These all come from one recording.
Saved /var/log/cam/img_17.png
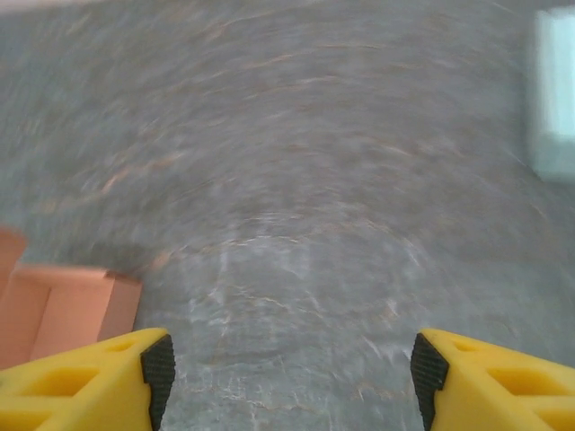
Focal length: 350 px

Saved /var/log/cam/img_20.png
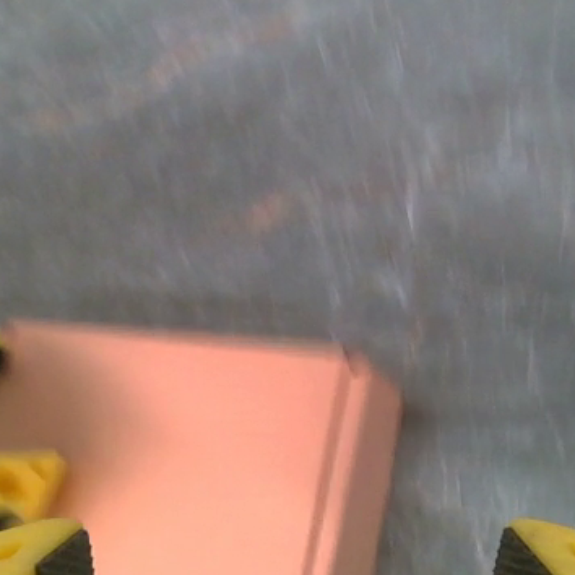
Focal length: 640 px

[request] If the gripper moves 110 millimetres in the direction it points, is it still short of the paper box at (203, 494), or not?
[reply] no
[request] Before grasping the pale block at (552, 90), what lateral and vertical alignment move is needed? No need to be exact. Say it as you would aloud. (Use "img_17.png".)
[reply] one hundred sixty-seven millimetres right, then forty-six millimetres up
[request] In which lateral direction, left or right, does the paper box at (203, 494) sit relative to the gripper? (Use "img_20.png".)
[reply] left
